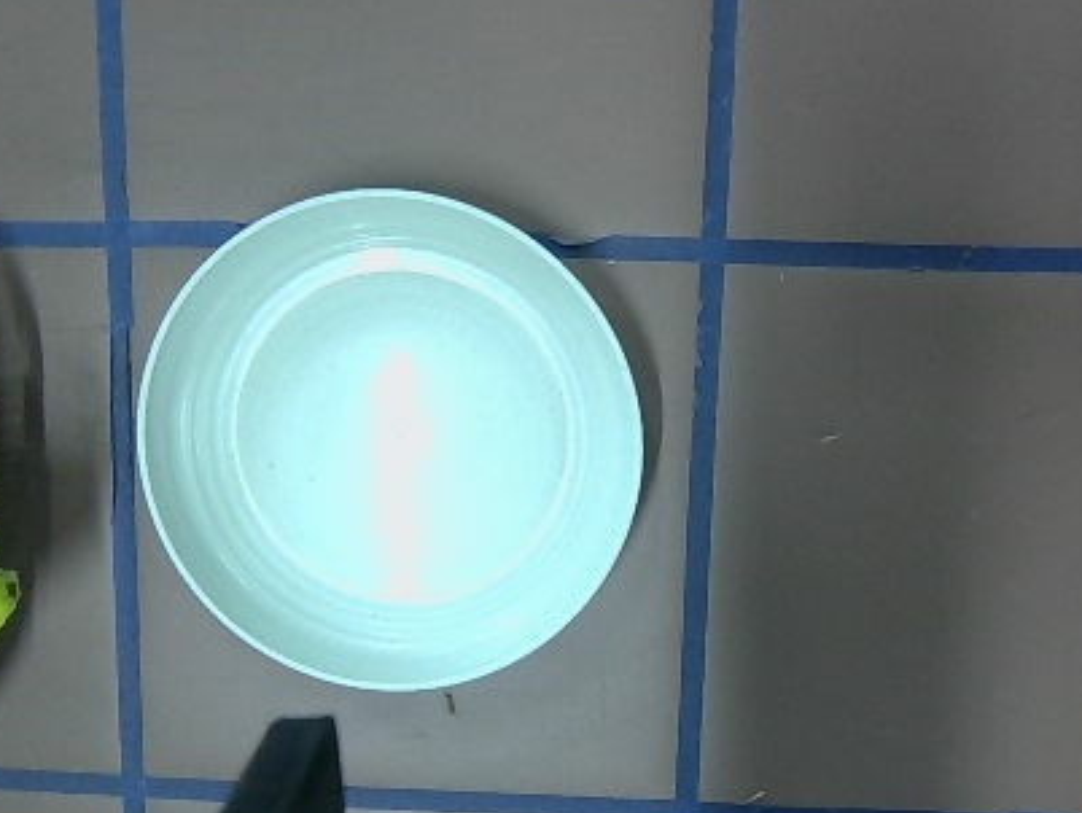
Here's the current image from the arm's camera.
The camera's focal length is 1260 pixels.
* **width of the plate at <394, 418> in scene:** 0.198 meters
* **the plate at <394, 418> depth:** 0.509 meters
